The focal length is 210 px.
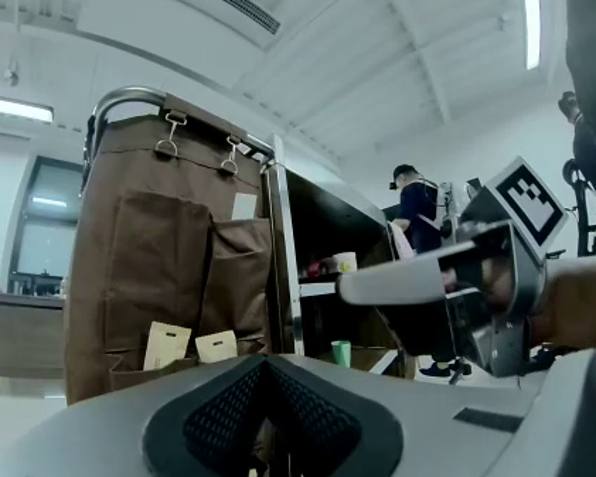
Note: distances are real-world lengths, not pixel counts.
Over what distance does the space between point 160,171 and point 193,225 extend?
10.3 centimetres

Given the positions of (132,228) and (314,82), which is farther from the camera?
(314,82)

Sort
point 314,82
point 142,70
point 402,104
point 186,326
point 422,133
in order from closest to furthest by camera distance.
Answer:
point 186,326
point 142,70
point 314,82
point 402,104
point 422,133

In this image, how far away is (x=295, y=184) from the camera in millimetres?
482

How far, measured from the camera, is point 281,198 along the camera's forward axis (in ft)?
1.279

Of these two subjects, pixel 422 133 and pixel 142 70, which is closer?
pixel 142 70

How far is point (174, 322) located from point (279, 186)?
0.290 meters

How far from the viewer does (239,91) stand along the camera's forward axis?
2.154 meters

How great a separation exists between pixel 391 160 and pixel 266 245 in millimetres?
3561

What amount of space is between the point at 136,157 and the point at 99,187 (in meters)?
0.063

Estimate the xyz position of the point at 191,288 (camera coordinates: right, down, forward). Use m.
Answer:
(-0.130, 0.061, 0.238)

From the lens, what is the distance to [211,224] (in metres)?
0.242

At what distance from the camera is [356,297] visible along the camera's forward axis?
0.156 meters

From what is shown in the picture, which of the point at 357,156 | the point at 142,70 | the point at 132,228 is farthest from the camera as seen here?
the point at 357,156

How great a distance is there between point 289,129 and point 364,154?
141.7cm

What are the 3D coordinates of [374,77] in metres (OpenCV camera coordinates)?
(0.941, -1.895, 2.168)

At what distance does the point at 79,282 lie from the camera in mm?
163

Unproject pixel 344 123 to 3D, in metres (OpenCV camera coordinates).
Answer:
(0.706, -1.669, 2.933)

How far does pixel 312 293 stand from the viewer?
42.1 cm

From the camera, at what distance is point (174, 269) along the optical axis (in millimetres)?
224

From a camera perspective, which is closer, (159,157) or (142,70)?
(159,157)

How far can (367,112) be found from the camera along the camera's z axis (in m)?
2.732

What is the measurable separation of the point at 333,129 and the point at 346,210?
287.8 cm
